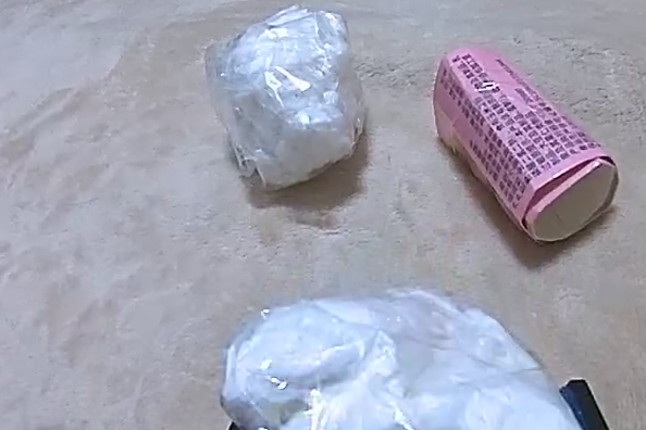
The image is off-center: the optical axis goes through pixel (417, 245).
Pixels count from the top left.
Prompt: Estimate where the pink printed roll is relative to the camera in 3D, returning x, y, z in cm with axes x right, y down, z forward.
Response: [3.1, -2.6, 18.1]

